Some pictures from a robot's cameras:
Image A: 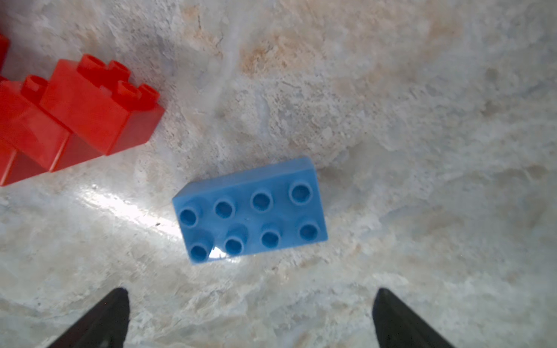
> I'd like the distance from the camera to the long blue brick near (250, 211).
0.110 m
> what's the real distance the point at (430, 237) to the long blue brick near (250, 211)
0.091 m
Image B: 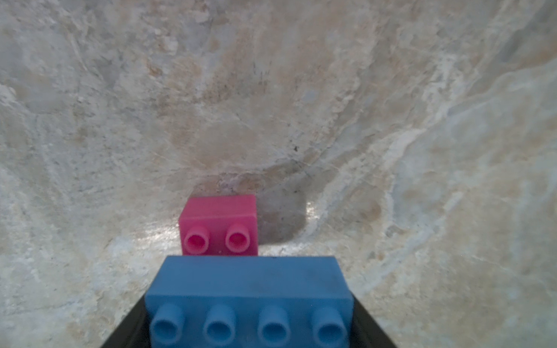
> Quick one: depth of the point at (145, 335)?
0.082 m
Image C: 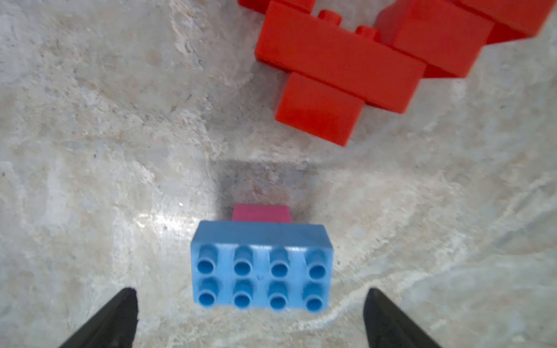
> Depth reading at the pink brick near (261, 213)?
0.141 m
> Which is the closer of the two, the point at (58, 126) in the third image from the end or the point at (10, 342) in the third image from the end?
the point at (58, 126) in the third image from the end
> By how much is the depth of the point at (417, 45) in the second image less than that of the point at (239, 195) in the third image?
0.040 m
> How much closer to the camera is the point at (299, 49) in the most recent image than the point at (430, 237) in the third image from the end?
0.038 m
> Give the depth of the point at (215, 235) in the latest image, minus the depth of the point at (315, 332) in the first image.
-0.033 m
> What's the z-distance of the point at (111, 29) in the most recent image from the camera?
0.115 m
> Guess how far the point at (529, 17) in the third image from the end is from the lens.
0.111 m
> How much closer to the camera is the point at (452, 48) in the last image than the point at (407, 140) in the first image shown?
0.023 m
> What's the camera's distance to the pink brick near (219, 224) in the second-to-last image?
0.099 m
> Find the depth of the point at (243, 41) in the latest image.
0.122 m
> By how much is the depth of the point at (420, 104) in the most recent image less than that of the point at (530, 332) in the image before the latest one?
0.026 m
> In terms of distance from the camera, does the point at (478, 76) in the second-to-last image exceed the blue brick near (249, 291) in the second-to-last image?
yes
